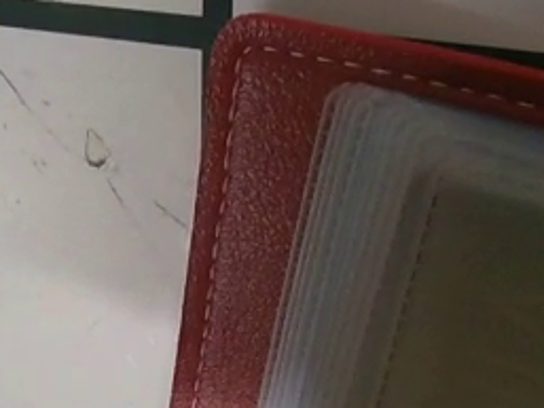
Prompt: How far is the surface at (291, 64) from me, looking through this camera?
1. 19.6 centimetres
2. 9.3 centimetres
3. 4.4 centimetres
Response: 2

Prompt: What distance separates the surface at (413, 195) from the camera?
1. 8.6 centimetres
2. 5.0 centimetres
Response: 1

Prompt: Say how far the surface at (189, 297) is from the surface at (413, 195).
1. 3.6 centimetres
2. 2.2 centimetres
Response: 1

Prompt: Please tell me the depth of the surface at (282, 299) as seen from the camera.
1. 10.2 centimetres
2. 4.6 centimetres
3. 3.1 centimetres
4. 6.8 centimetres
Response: 1

